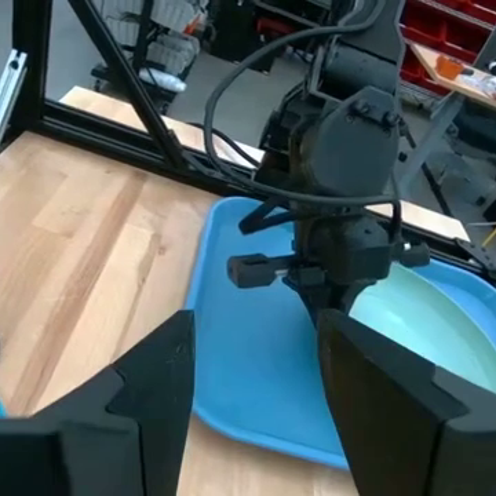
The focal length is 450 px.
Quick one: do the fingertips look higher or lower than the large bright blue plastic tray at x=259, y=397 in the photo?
Higher
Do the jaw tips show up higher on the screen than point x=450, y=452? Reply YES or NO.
YES
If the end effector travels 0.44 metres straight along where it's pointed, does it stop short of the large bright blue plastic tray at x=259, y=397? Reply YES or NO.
NO
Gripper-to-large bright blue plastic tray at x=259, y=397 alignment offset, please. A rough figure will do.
Right 0.03 metres / down 0.21 metres
